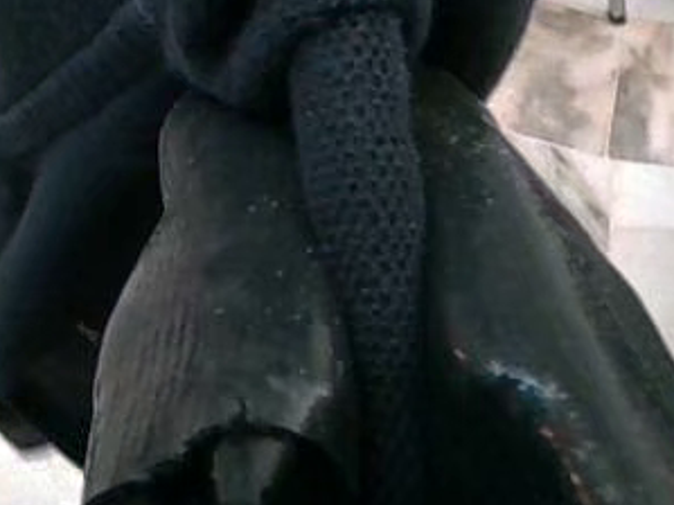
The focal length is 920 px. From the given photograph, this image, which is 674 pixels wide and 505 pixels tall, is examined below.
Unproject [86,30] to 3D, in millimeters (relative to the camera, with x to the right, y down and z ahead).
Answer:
(-33, -30, 116)

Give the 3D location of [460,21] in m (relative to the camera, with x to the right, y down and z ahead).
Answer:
(0.010, -0.020, 0.077)

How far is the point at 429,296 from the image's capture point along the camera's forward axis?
59mm

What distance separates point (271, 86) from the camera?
0.07m

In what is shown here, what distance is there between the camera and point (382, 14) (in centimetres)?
6.4

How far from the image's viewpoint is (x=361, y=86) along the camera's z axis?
0.06 m

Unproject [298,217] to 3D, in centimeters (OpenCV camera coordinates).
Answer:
(-0.3, -0.2, 6.2)

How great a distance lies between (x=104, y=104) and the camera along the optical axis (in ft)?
0.38

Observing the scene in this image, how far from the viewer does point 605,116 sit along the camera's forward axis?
4.335 feet

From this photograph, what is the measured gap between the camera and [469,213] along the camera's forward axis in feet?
0.20

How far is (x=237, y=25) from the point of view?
0.223 feet

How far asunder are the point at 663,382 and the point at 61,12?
0.09 meters

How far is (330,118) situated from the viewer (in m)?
0.06
